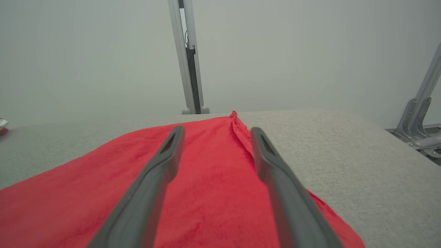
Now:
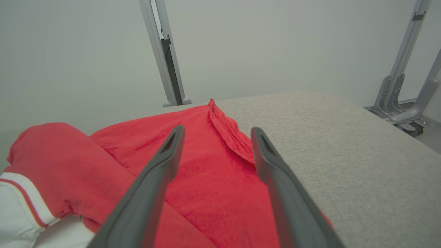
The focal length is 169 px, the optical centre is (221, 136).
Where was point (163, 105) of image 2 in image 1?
[182, 112]
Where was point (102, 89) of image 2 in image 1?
[126, 92]
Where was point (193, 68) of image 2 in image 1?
[214, 78]
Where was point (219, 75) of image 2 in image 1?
[239, 87]
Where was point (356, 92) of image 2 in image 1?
[379, 113]
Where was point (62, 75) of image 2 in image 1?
[92, 77]
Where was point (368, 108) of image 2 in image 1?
[390, 130]
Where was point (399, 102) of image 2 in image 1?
[424, 126]
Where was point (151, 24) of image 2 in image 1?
[179, 35]
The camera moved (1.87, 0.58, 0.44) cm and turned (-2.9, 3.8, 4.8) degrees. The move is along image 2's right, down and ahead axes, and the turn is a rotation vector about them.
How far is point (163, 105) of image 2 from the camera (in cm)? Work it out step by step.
Same point in image 1: (182, 112)
Lens distortion: small
Corrected for the turn = (182, 112) rotated by (2.9, -3.8, -4.8) degrees = (167, 107)
Parallax in x = 167 − 163 = 4 px, too small to triangulate
Depth by eye ≈ 75.4 cm
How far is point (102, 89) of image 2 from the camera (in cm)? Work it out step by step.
Same point in image 1: (126, 92)
Lens distortion: small
Corrected for the turn = (126, 92) rotated by (2.9, -3.8, -4.8) degrees = (105, 90)
Parallax in x = 105 − 102 = 3 px, too small to triangulate
Depth by eye ≈ 69.1 cm
